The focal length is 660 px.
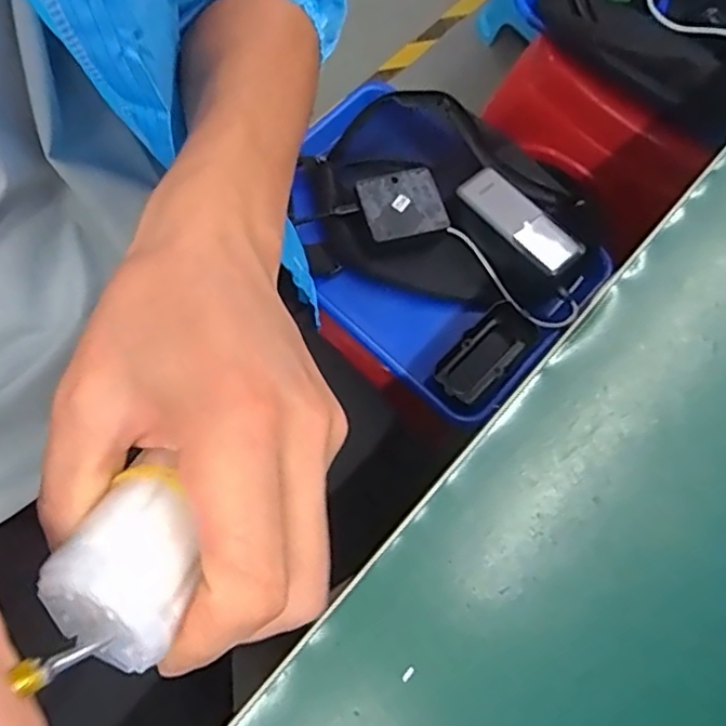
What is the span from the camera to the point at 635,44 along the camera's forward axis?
0.671m

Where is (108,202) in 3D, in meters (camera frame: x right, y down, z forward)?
(-0.138, -0.087, 0.338)

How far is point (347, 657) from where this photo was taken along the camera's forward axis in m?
0.242

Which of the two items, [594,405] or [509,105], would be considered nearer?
[594,405]

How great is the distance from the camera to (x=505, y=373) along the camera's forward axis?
0.636 metres

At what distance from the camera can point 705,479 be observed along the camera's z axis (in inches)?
11.43

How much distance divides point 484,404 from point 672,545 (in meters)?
0.340

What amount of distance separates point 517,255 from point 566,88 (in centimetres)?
21.6

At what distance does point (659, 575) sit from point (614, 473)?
0.039 meters

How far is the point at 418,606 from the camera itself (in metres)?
0.252

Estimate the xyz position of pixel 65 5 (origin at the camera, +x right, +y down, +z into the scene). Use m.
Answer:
(-0.096, -0.116, 0.196)

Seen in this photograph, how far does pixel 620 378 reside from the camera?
0.293m

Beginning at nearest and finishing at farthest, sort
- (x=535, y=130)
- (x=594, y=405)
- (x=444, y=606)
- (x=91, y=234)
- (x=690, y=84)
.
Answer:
1. (x=444, y=606)
2. (x=594, y=405)
3. (x=91, y=234)
4. (x=690, y=84)
5. (x=535, y=130)

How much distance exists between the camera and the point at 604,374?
29.2 cm

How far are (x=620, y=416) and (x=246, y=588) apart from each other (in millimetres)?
188

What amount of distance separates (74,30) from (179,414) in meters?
0.138

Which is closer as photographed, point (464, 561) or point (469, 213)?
point (464, 561)

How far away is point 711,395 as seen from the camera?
305 mm

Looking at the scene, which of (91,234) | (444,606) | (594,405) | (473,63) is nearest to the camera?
(444,606)

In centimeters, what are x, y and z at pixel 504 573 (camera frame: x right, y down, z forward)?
(5.1, 7.8, 26.1)

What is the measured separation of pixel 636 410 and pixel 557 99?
1.804ft

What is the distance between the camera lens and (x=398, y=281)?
2.197 feet

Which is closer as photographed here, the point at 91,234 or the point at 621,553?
the point at 621,553
